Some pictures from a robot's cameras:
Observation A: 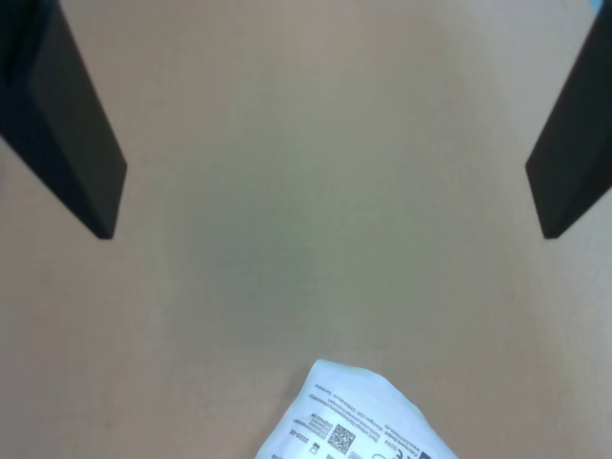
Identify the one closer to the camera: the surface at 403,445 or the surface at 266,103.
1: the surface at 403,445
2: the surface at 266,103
1
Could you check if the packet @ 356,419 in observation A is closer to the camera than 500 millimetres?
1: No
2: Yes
2
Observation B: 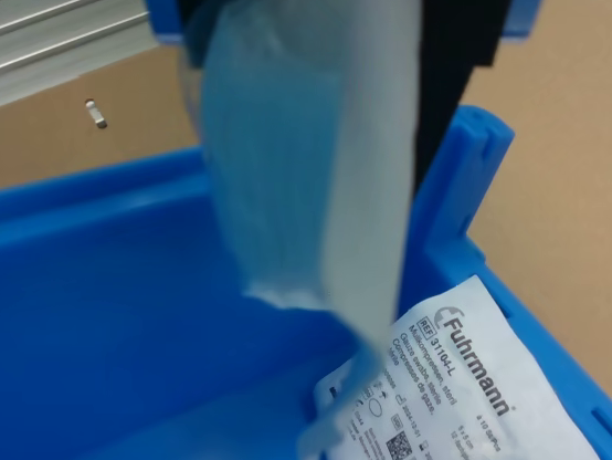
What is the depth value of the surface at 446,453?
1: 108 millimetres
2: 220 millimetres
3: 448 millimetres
2
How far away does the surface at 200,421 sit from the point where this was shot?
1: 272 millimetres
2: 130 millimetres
1
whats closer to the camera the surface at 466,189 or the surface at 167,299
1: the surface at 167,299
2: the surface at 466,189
1
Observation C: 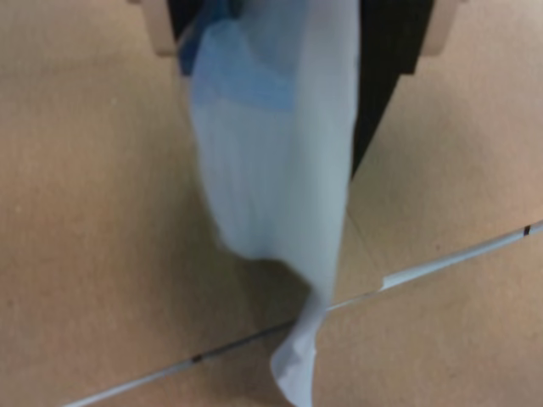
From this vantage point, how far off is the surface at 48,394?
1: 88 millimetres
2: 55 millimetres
1
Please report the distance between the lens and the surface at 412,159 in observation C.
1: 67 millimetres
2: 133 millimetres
2
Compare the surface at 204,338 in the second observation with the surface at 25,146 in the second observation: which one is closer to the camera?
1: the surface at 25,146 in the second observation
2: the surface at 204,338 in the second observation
2
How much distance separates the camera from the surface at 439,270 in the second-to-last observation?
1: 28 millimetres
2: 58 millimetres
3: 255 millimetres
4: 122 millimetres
3
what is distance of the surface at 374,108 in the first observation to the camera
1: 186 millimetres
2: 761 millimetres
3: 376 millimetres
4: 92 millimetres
3
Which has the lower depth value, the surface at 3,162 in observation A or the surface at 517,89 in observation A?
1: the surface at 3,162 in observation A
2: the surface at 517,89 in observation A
1
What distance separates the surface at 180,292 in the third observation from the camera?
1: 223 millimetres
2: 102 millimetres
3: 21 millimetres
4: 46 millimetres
2
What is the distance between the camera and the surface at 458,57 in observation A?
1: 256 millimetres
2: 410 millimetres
2
